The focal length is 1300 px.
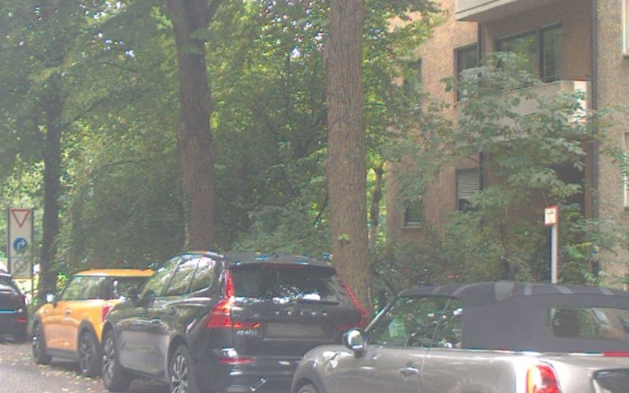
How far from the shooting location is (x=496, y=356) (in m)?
8.30

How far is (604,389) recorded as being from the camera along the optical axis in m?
8.14

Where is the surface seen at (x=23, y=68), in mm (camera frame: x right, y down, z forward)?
(-7829, -3290, 34789)

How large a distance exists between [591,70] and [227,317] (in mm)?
16102

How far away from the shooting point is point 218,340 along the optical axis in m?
12.4

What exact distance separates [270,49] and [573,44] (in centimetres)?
643

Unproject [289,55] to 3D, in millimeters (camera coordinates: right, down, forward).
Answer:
(-588, -2996, 29318)

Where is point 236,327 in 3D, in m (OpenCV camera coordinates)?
(-0.75, 1.20, 12.50)

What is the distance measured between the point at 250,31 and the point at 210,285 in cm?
1407

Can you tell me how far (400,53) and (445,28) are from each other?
4.61 meters

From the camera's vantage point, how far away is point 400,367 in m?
9.22

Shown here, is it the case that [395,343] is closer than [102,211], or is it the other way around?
[395,343]

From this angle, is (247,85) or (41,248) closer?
(247,85)

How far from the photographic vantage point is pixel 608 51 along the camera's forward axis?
26232 millimetres

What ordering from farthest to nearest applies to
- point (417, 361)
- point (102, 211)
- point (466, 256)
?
point (102, 211)
point (466, 256)
point (417, 361)

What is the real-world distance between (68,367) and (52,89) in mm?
13433

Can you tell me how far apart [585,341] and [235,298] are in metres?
5.14

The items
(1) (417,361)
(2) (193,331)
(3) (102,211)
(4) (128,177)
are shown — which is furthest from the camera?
(4) (128,177)

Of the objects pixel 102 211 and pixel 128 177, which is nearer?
pixel 102 211

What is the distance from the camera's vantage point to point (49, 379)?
55.0 ft

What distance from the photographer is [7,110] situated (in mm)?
32141

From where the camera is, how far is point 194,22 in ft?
74.2

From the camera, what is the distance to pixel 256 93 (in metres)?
27.6
